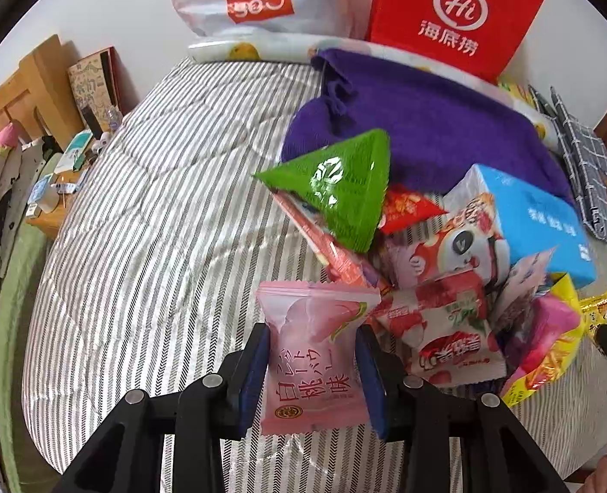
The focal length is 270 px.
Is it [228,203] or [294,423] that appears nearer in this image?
[294,423]

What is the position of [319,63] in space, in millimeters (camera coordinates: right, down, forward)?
(17, -236, 283)

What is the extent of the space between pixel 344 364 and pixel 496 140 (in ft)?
1.186

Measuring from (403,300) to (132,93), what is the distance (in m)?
0.781

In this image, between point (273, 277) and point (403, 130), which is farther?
point (403, 130)

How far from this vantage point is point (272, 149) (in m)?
0.227

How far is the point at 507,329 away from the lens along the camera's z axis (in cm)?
11.9

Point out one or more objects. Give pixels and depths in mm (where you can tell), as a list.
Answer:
- striped bedcover (157, 238): 178 mm
- pink peach-flavour snack packet (314, 358): 97 mm
- green triangular packet (342, 185): 146 mm
- lychee packet (445, 332): 115 mm
- red-and-white cartoon packet (449, 246): 130 mm
- cluttered wooden bedside table (53, 185)

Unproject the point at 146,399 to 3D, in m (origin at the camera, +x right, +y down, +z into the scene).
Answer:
(-0.048, 0.045, 0.060)

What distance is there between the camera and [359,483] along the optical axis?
11.1 centimetres

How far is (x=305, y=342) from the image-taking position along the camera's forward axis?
0.322ft

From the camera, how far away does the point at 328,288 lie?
102mm

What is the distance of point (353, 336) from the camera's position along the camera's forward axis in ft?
0.328

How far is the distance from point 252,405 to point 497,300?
14.2 centimetres

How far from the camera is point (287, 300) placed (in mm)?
102

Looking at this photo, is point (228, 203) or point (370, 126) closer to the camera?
point (228, 203)

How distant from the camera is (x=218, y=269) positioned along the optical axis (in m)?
0.171

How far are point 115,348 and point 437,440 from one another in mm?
187
